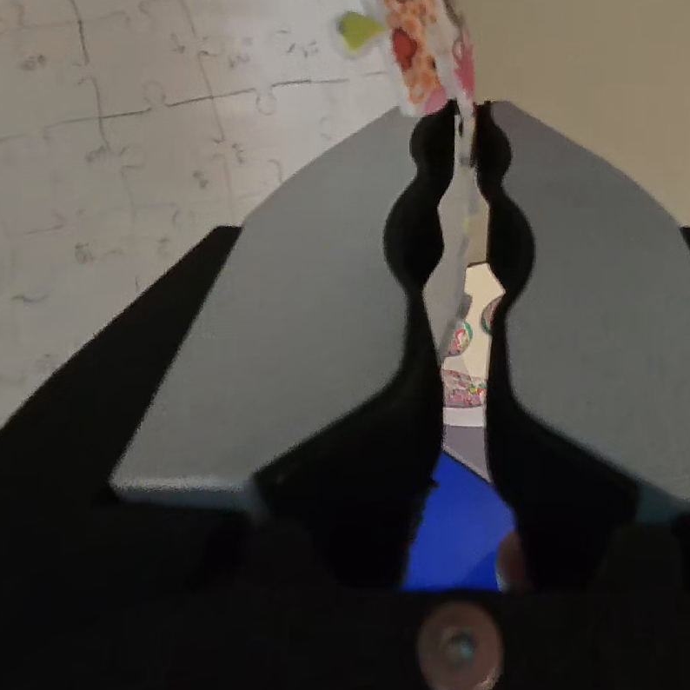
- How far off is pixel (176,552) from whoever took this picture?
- I'd estimate 0.068 m.
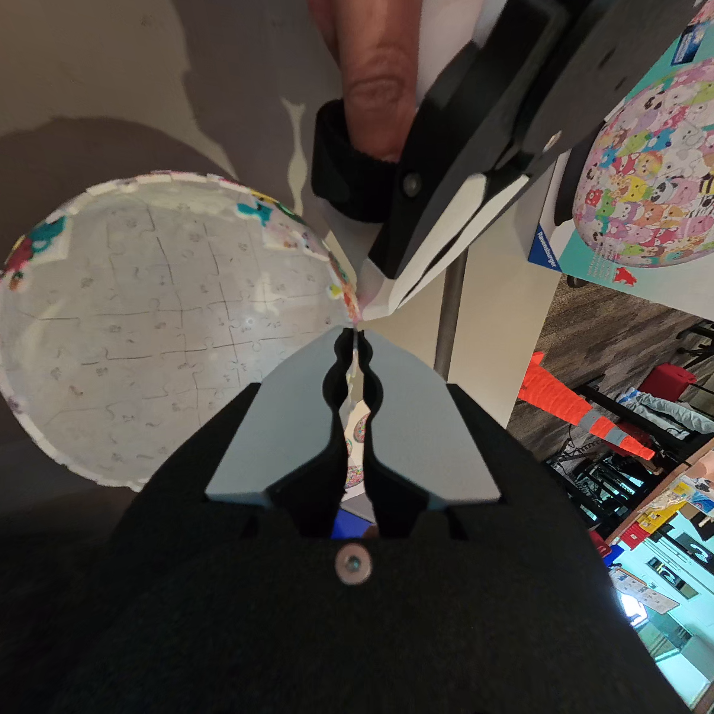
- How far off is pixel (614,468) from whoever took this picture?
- I'd estimate 4.135 m.
